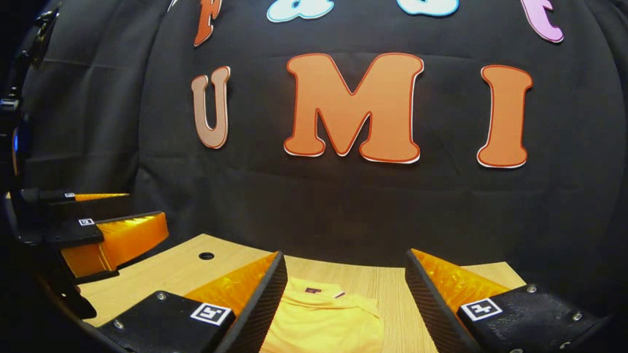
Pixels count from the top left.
Seen from the camera, of pixel (x=500, y=281) and pixel (x=481, y=266) the further one is pixel (x=481, y=266).
Seen from the camera, of pixel (x=412, y=169) and the shirt at (x=324, y=330) the further one is pixel (x=412, y=169).
Seen from the camera, of pixel (x=208, y=167) and pixel (x=447, y=58) the further one is pixel (x=208, y=167).
Seen from the camera, of pixel (x=495, y=111) and pixel (x=187, y=239) the further one is pixel (x=187, y=239).
Pixel (x=412, y=169) and the shirt at (x=324, y=330) sit about 0.468 meters from each other.
Between pixel (x=495, y=111) and pixel (x=187, y=239), the distance is 1.135 meters.
In the real scene, pixel (x=447, y=58) and pixel (x=481, y=266) are separated by 0.696 meters, point to point.
Pixel (x=208, y=167) and pixel (x=500, y=281) sit about 1.003 meters from each other.
